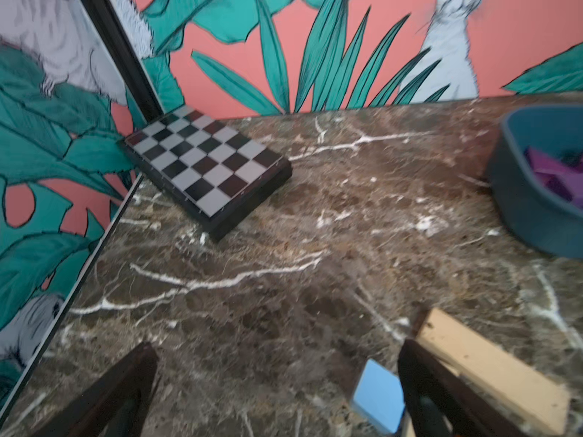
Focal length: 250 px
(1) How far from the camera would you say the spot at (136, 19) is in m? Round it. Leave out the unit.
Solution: 0.39
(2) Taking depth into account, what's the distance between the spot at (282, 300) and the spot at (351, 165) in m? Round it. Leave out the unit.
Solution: 0.21
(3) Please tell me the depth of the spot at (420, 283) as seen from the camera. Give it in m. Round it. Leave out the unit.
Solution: 0.25
